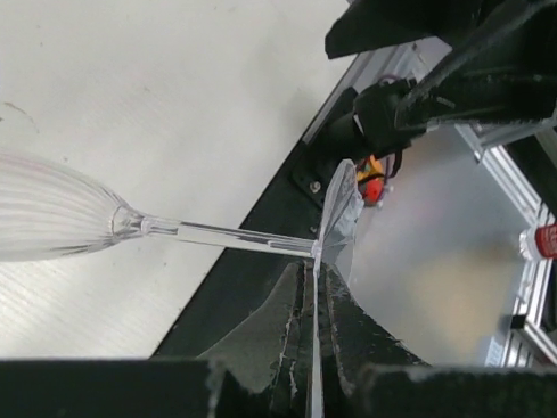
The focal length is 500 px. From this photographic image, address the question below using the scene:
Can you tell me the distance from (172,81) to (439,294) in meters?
0.485

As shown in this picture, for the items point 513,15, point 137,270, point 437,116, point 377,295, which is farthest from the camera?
point 377,295

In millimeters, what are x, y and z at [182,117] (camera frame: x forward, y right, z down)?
(549, -103, -99)

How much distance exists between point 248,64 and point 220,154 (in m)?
0.134

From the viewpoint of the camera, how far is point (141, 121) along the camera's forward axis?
52.1cm

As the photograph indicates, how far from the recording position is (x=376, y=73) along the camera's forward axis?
0.767 meters

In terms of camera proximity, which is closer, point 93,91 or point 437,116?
point 437,116

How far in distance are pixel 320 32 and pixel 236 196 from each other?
30.2 centimetres

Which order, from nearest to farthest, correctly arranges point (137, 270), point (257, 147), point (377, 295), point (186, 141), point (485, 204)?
point (137, 270) < point (186, 141) < point (257, 147) < point (377, 295) < point (485, 204)

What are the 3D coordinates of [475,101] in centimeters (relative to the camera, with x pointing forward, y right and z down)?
(23.4, 9.6, -5.2)

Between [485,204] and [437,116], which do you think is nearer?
[437,116]

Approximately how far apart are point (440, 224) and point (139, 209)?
0.485 metres

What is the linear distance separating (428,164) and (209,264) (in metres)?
0.437

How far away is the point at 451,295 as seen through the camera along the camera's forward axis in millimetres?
751

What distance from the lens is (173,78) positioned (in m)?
0.554

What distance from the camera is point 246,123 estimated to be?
596 millimetres

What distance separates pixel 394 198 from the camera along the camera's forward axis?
72.5 cm

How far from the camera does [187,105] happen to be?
21.90 inches

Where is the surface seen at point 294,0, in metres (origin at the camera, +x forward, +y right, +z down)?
(0.696, 0.023, -0.293)

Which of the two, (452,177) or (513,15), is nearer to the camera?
(513,15)

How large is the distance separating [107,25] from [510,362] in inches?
30.66

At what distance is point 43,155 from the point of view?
45.8 centimetres

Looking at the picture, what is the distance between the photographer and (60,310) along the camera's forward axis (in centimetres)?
43.6
